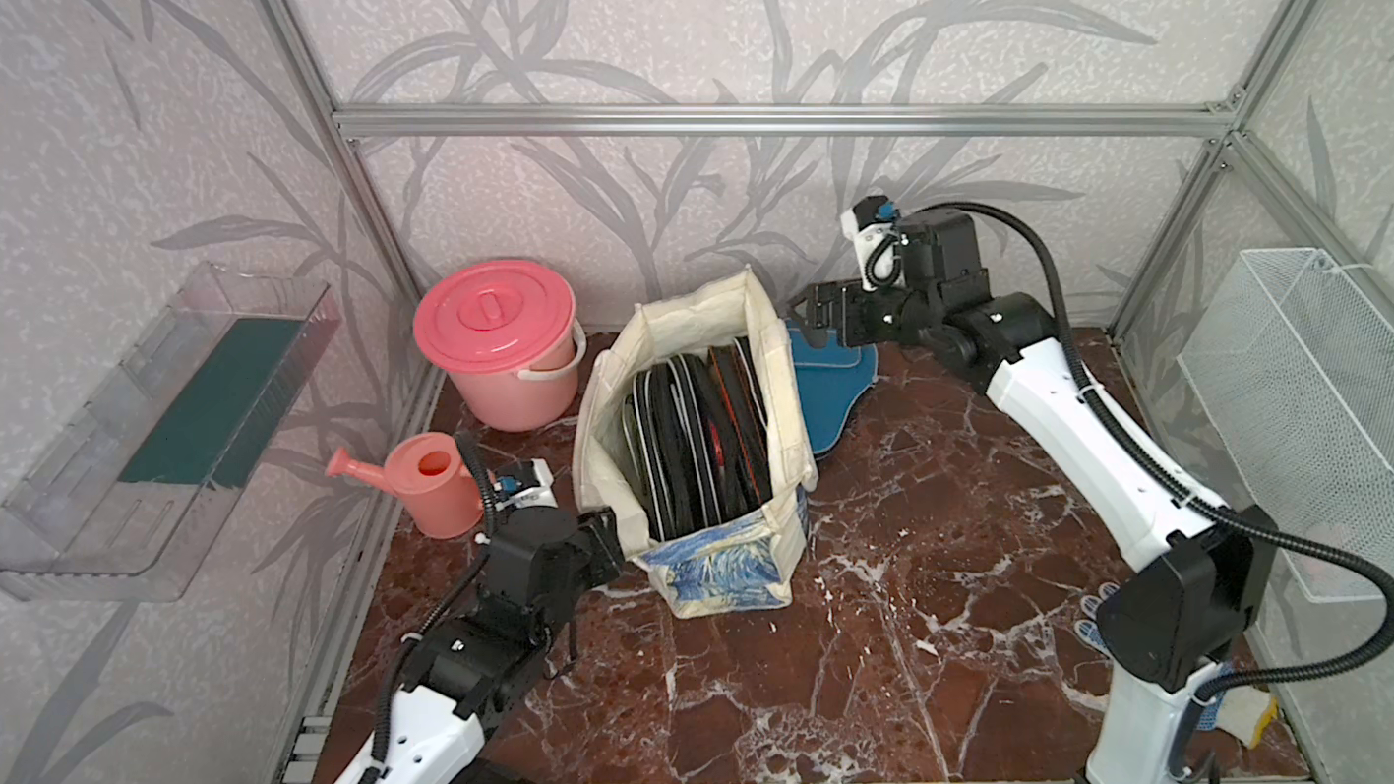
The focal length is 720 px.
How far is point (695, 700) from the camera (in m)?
0.85
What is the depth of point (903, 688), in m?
0.86
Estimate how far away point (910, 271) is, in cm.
65.0
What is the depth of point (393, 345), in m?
1.15
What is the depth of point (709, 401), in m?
0.92
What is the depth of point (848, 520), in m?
1.00
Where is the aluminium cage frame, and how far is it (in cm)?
(419, 347), 96.4 cm
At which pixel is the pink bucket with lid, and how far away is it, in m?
(510, 336), 0.974 m
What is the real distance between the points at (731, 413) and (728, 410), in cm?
1.2
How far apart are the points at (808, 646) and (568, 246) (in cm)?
69.9
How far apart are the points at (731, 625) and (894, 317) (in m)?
0.45
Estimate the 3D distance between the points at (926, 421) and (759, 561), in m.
0.40
